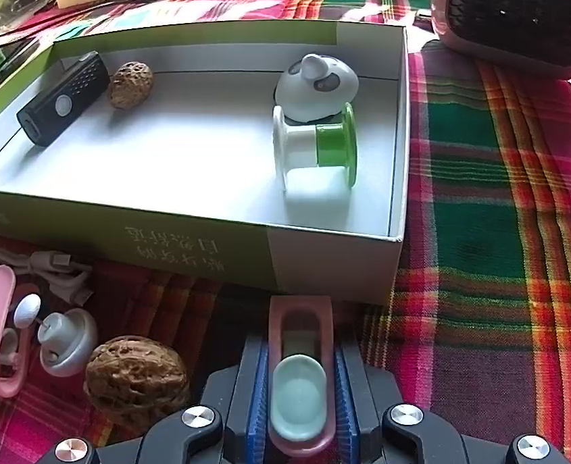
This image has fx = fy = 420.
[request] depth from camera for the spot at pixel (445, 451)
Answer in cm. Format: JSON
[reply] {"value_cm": 6.6}
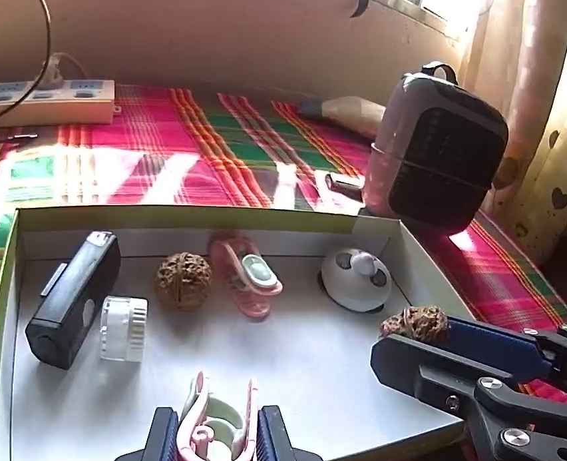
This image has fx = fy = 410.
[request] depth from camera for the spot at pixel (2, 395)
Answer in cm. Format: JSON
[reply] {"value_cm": 11.5}
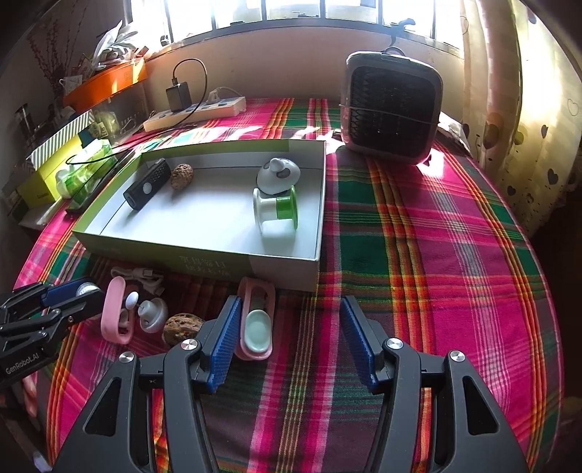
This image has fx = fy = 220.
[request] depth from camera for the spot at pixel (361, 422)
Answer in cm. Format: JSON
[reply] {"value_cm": 8.8}
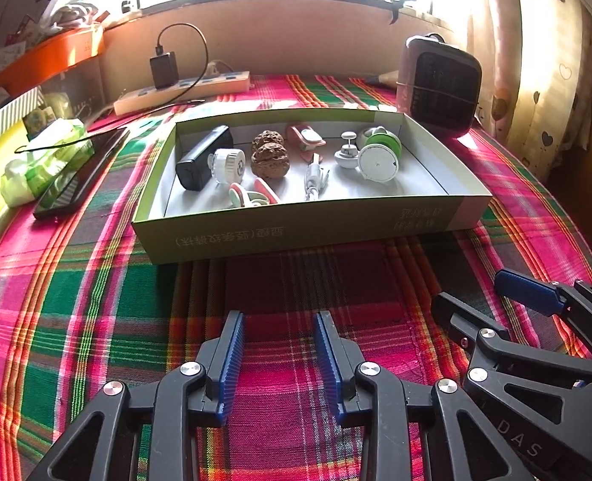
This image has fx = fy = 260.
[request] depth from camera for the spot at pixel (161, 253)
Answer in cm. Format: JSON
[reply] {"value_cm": 13.6}
